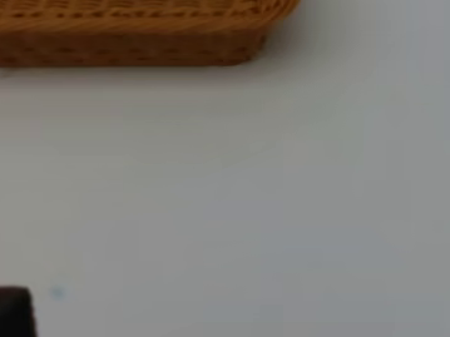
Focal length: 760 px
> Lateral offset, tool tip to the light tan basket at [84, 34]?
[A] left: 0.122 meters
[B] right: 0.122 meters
A
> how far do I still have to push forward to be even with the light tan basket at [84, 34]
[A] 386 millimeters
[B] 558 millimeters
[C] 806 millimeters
A
